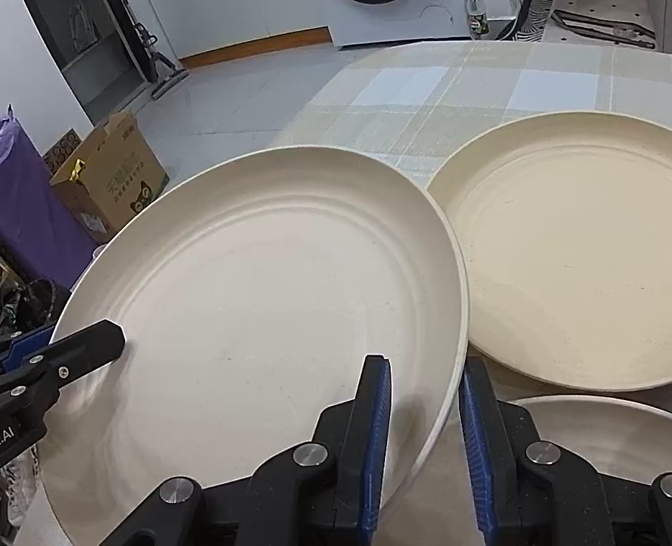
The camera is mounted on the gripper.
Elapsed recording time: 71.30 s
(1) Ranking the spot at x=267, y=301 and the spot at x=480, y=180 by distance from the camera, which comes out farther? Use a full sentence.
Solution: Of the two, the spot at x=267, y=301 and the spot at x=480, y=180, the farther is the spot at x=480, y=180.
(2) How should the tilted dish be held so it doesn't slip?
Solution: Grip its rim firmly and move slowly.
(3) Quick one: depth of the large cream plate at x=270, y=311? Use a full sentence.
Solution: In this image, the depth of the large cream plate at x=270, y=311 is roughly 0.177 metres.
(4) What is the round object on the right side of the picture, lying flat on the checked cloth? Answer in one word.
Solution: Plate
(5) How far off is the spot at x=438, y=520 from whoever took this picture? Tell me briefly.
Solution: The spot at x=438, y=520 sits 0.151 metres from the camera.
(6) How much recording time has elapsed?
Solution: The elapsed recording time is 71.30 seconds.
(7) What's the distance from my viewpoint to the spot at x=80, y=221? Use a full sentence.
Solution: Measured from the camera, the spot at x=80, y=221 is 1.382 metres away.
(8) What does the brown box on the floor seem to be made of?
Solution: It seems to be made of cardboard.
